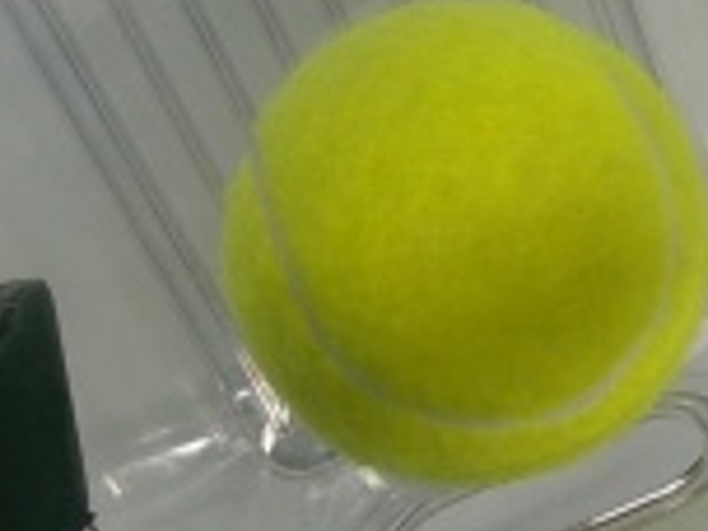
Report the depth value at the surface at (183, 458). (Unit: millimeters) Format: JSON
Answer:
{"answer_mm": 178}
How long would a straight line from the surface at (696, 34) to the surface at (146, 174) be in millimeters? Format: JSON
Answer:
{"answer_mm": 95}
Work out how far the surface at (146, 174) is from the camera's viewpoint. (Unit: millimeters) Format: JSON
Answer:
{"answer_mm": 175}
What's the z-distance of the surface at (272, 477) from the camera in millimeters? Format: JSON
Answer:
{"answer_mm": 178}
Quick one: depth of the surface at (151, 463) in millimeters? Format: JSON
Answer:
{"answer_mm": 179}
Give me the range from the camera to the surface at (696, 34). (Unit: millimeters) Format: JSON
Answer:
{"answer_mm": 172}
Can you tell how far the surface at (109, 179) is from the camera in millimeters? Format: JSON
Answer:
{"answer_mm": 175}
